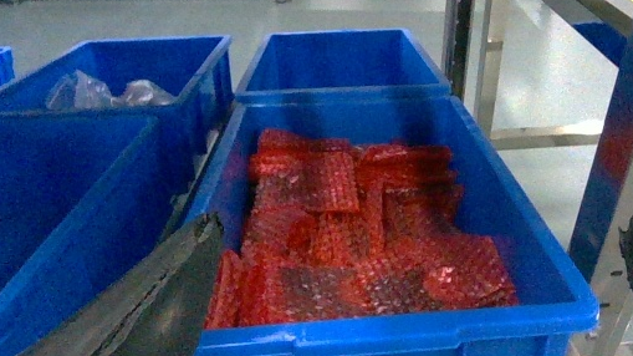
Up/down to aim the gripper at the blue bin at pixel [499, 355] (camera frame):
Down
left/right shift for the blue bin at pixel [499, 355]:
0.09 meters to the right
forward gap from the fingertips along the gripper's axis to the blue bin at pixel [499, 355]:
0.16 meters
